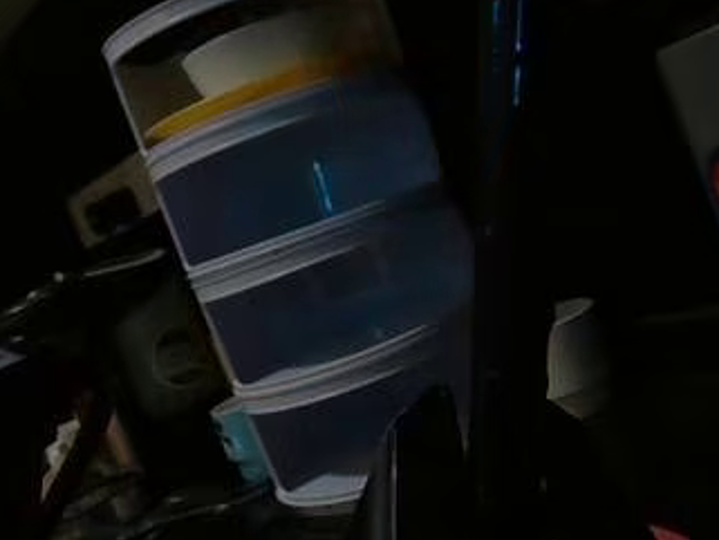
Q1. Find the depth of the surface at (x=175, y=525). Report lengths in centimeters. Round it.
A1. About 84 centimeters

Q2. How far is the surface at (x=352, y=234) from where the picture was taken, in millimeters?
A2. About 652 millimeters

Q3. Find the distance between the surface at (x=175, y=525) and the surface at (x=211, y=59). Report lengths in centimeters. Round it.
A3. About 42 centimeters

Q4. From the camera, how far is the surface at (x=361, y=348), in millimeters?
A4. About 650 millimeters

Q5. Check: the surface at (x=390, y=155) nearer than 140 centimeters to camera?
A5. Yes

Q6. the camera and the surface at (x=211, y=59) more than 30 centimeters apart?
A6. Yes

